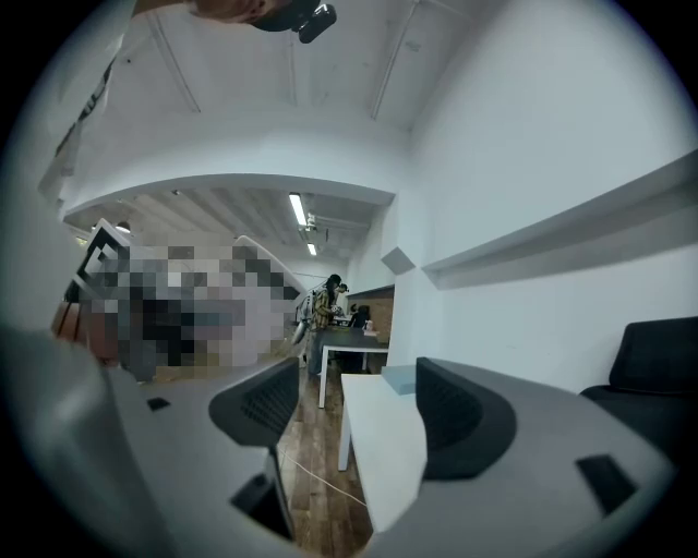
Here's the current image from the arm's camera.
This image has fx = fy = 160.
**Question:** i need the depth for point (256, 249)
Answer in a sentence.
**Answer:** That's 180 millimetres.

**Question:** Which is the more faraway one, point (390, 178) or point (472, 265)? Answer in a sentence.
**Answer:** I'd go with point (390, 178).

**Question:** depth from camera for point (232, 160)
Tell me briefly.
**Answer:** Maybe 1111 millimetres.

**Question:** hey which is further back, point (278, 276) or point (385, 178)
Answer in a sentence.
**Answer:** Point (385, 178) lies farther out.

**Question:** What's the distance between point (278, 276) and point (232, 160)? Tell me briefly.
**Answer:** roughly 1752 millimetres

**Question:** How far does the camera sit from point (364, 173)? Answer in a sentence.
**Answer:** Its depth is about 1305 millimetres.

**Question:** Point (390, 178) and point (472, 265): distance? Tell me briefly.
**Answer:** Somewhere around 1038 millimetres.

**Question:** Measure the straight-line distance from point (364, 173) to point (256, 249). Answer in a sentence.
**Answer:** It comes to 1430 millimetres.

